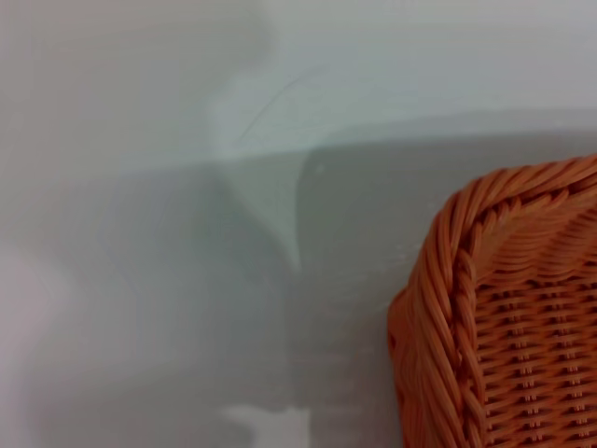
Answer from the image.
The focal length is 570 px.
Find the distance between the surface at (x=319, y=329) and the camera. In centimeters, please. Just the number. 25
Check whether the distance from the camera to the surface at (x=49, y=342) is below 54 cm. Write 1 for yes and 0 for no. 1
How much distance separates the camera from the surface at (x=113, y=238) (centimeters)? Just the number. 24
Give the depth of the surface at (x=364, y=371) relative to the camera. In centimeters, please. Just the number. 25
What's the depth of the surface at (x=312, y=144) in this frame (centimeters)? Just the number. 26
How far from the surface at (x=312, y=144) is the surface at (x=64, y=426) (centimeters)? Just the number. 16
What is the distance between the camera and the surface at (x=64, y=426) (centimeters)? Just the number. 23
